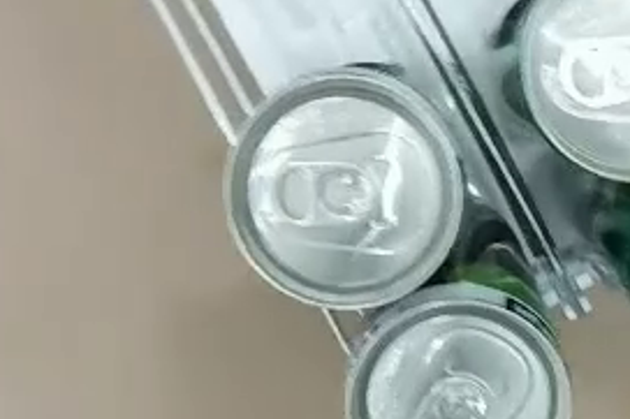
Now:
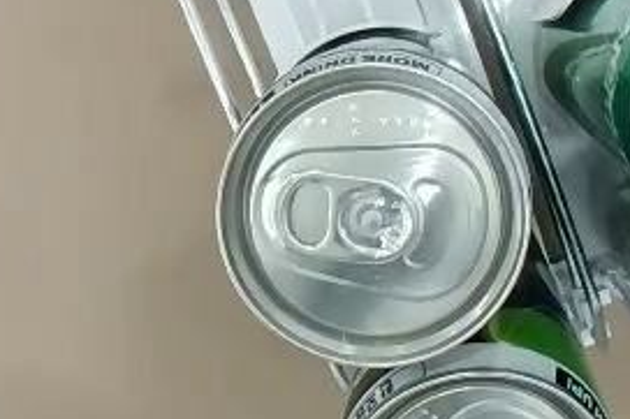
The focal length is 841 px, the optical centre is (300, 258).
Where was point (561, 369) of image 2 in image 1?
[511, 298]
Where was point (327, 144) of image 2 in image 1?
[303, 141]
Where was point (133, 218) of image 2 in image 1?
[169, 261]
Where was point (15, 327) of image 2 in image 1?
[74, 370]
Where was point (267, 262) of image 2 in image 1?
[269, 237]
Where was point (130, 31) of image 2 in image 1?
[150, 100]
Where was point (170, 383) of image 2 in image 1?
[215, 404]
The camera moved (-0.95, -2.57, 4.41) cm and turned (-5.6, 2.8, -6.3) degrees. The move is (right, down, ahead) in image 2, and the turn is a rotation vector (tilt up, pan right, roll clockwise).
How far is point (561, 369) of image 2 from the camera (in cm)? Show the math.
Same point in image 1: (511, 298)
Lens distortion: too large to triangulate
Depth by eye ≈ 15.1 cm
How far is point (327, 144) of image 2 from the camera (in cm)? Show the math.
Same point in image 1: (303, 141)
Lens distortion: small
Corrected for the turn = (303, 141) rotated by (5.6, -2.8, 6.3) degrees = (279, 55)
Parallax in y = 55 - 144 = -89 px
Pixels from centre = 55 - 258 = -203 px
Depth = (focal length · move down - pixels from centre · move ahead) / parallax = (841 · (-2.57) - (-203) · 4.41) / (-89) = (-2161.37 - (-895.23)) / (-89) = -1266.14 / (-89) = 14.2 cm
